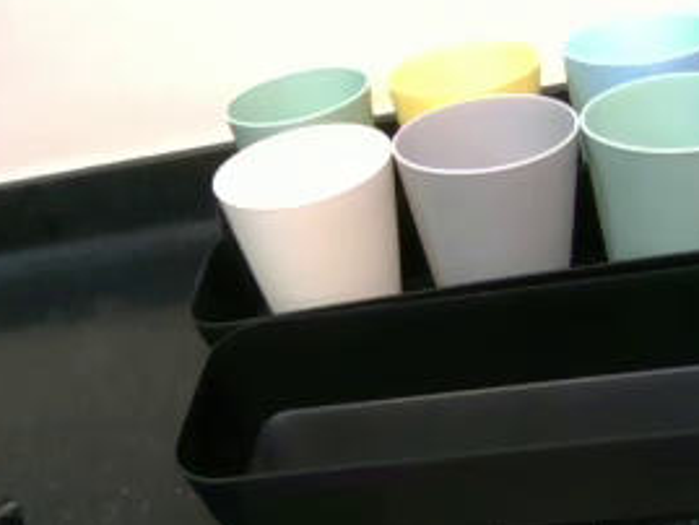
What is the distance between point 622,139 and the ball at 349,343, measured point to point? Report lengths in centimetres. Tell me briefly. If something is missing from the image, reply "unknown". unknown
How much further away from here is point 154,219 than point 172,307? Report lengths in centimetres. Tell me briefly. The range offset of point 154,219 beyond point 172,307 is 8.0 cm.
Point to the empty black tray, then give the depth in centimetres. If something is missing from the image, reply "unknown". 614,482, 25.7 cm
Which is closer to where the photo was taken from, point 27,50 or point 385,235? Use a full sentence. Of the two, point 27,50 and point 385,235, the one nearest the camera is point 385,235.
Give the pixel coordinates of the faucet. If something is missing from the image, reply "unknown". unknown
